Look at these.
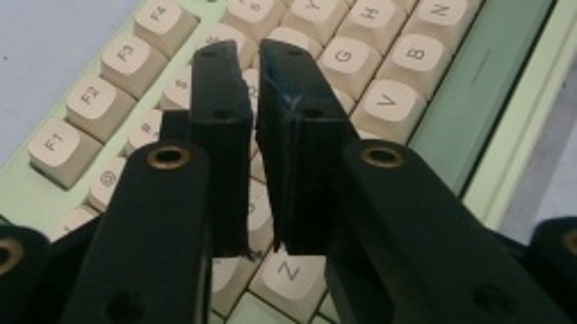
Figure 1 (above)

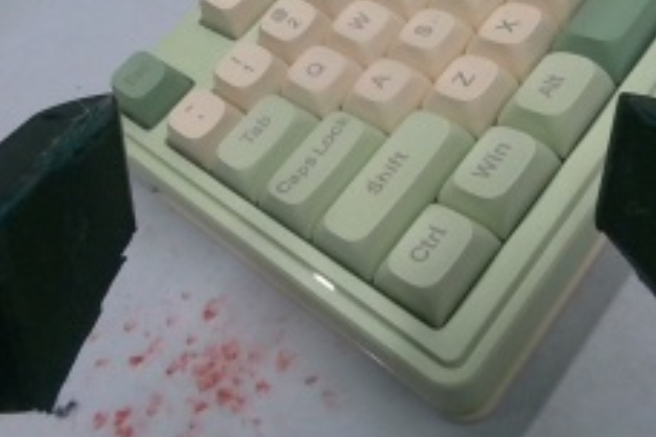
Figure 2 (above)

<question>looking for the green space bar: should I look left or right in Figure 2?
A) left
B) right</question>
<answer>B</answer>
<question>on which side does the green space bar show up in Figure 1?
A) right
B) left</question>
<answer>A</answer>
